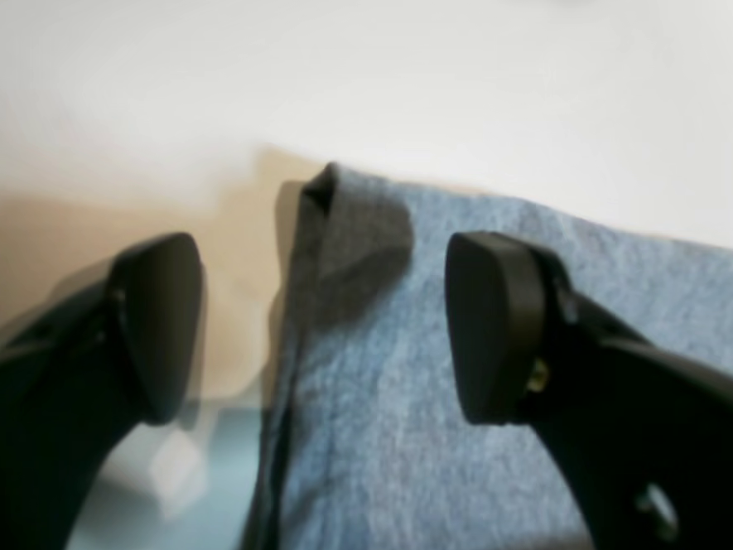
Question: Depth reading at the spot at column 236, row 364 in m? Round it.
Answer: roughly 0.12 meters

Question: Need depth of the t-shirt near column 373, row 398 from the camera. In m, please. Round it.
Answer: roughly 0.13 meters

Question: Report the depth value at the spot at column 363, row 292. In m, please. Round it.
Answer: roughly 0.14 meters

